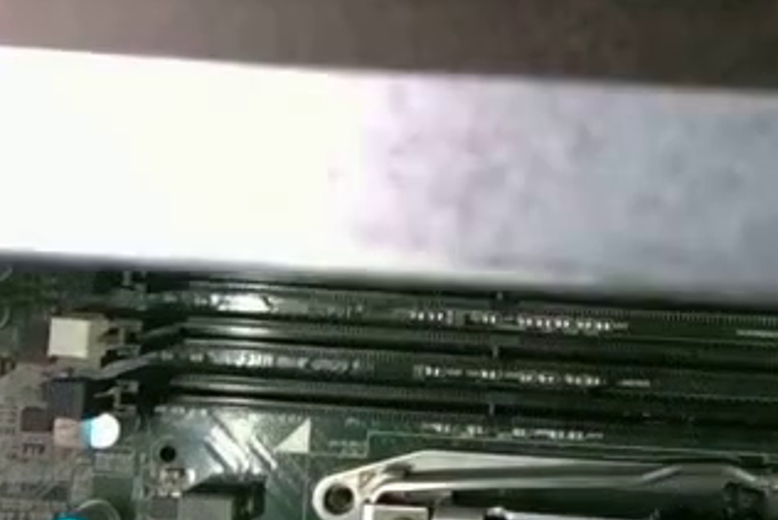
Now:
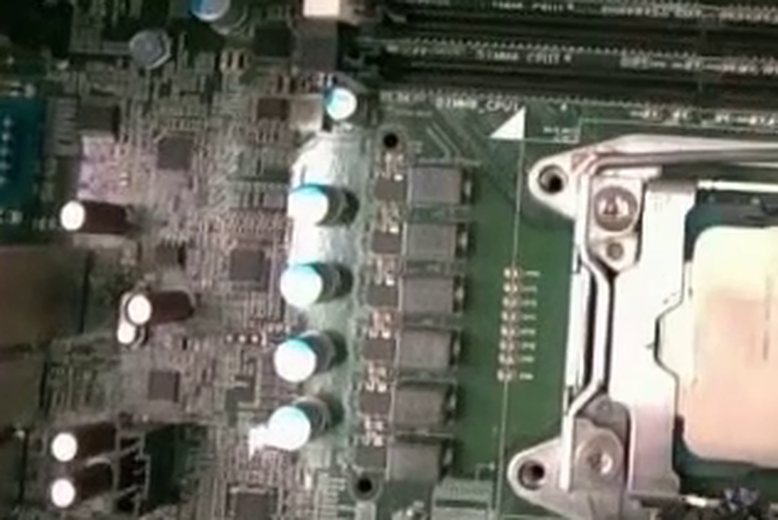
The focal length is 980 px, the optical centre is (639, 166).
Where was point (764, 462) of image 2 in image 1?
out of view
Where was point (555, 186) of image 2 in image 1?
[341, 504]
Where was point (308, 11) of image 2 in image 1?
[54, 350]
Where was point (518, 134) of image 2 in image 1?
[303, 447]
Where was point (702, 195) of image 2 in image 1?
out of view
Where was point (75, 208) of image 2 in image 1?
out of view
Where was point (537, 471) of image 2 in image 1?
out of view
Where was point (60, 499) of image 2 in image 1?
out of view
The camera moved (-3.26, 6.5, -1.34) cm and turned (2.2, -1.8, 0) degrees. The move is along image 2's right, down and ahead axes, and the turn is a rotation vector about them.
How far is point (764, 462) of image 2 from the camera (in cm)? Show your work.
Match in image 1: out of view, so can't triangulate
Depth by eye ≈ 17.8 cm
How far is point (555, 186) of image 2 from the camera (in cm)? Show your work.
Match in image 1: (341, 504)
Lens distortion: small
Without the rotation = (341, 504) rotated by (-2.2, 1.8, 0) degrees = (370, 543)
Disparity in y = 543 − 186 = 357 px
Pixels from centre = 543 − 166 = 377 px
Depth = (focal length × move down − pixels from centre × move ahead) ÷ disparity = (980 × 6.5 − 377 × (-1.34)) ÷ 357 = (6370 − (-505.18)) ÷ 357 = 6875.18 ÷ 357 = 19.3 cm
